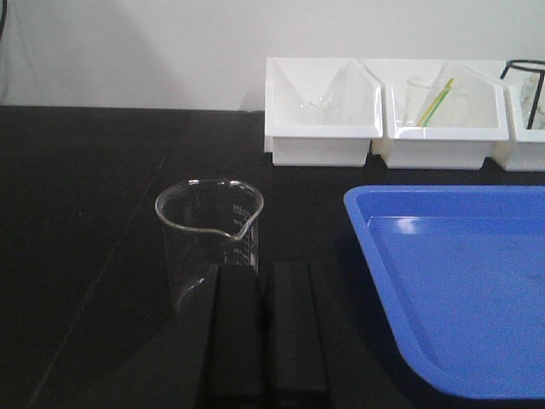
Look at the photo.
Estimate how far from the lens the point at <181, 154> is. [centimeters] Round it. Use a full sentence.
The point at <181, 154> appears at a camera distance of 62 cm.
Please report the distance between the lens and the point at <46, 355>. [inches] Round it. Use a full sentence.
The camera is separated from the point at <46, 355> by 12 in.
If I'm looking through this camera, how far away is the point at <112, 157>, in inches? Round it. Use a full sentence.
The point at <112, 157> lies at roughly 24 in from the camera.
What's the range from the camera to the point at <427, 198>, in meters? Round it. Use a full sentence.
Seen from the camera, the point at <427, 198> lies at a depth of 0.46 m.
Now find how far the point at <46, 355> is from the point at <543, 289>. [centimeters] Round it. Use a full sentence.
The direct distance between the point at <543, 289> and the point at <46, 355> works out to 40 cm.
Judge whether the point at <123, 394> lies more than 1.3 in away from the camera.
yes
